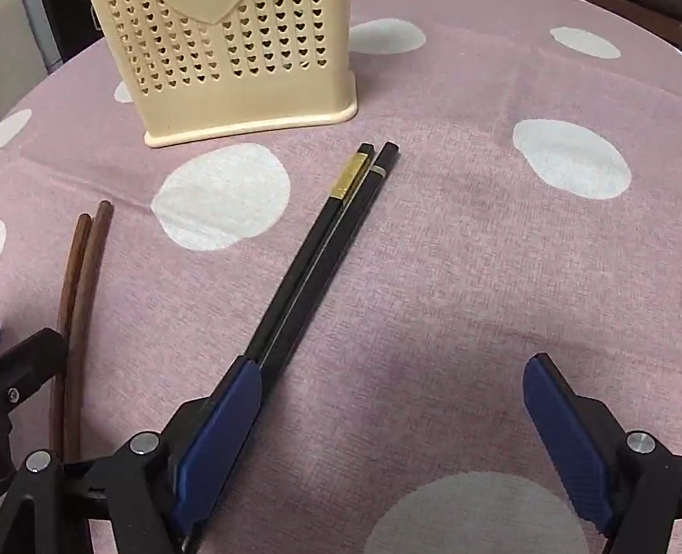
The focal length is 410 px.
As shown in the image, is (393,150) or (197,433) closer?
(197,433)

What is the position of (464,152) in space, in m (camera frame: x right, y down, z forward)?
(0.062, -0.063, 0.194)

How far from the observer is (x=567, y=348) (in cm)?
13.1

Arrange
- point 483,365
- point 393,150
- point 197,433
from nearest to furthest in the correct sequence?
point 197,433 < point 483,365 < point 393,150

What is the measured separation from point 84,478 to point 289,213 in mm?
138

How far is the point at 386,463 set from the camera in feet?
0.39

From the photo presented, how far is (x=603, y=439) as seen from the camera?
0.226ft

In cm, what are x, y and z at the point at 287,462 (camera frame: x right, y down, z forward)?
(-1.8, 5.9, 12.1)

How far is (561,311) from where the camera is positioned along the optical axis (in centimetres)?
13.9

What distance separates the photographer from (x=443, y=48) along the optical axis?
0.879 ft

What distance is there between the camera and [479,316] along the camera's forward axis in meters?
0.14

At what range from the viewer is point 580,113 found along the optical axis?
0.695 ft

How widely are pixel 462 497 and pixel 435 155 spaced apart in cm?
15.5

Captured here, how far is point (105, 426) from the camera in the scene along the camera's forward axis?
0.13 metres

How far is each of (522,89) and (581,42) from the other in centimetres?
14.2

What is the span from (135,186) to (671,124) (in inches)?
13.77

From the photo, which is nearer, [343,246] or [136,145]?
[343,246]

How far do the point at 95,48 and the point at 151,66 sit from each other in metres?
0.32

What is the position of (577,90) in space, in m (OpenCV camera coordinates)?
(0.160, -0.128, 0.228)

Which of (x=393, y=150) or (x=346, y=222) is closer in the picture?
(x=346, y=222)

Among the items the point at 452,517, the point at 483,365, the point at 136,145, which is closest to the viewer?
the point at 452,517

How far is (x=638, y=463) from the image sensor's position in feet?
0.19

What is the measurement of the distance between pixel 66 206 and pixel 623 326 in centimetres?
29.2
